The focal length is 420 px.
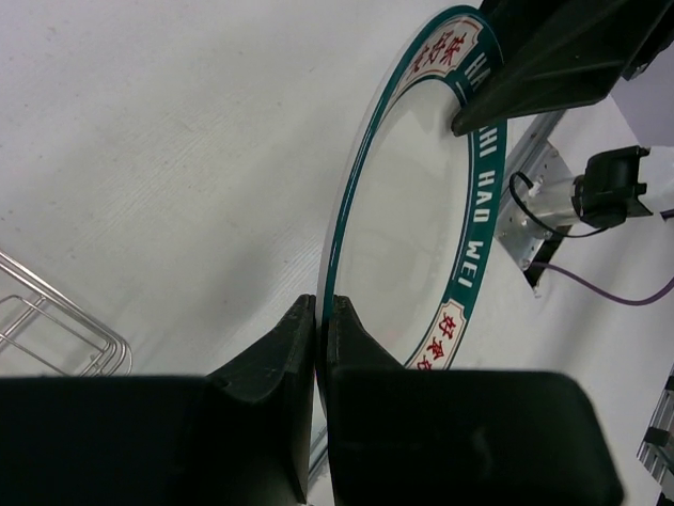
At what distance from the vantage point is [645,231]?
0.765 m

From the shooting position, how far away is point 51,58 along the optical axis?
14.26 inches

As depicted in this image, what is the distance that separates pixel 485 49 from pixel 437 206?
0.262 feet

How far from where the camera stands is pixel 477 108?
190 millimetres

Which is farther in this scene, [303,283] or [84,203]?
[303,283]

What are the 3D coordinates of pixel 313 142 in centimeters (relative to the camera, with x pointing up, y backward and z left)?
(12.4, -47.0, 2.6)

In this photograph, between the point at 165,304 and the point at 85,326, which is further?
the point at 165,304

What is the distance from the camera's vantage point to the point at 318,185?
18.45 inches

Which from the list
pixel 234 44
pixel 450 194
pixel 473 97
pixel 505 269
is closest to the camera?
pixel 473 97

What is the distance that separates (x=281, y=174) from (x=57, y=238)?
0.216 m

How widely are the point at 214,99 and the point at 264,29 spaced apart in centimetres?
10.3

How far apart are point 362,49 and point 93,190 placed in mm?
342

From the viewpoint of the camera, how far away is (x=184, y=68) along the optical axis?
41.2 centimetres

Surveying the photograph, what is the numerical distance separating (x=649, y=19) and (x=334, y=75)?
362 mm

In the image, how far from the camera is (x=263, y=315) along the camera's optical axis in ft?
1.410

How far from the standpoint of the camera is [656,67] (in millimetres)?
652

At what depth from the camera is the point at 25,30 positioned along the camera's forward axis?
35.5cm

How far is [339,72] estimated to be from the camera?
19.31 inches

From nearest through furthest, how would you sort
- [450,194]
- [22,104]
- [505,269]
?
1. [450,194]
2. [22,104]
3. [505,269]

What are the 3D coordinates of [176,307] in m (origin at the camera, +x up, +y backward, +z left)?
(-0.052, -0.393, 0.151)

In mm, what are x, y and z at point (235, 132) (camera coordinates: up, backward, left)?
(123, -430, 104)

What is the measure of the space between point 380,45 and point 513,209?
288 millimetres

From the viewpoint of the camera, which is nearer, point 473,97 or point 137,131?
point 473,97
